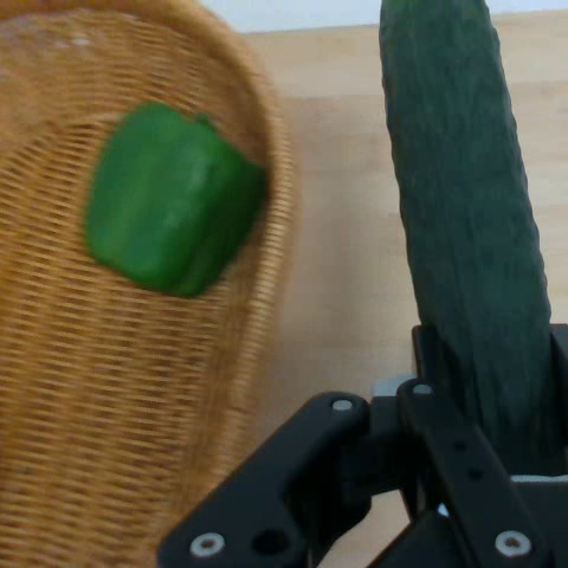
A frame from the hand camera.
Depth to the green bell pepper, please. A rough figure will do. Answer in a sentence.
The green bell pepper sits about 31 cm away.

For the green bell pepper, is its width over 16 cm? (yes/no)
no

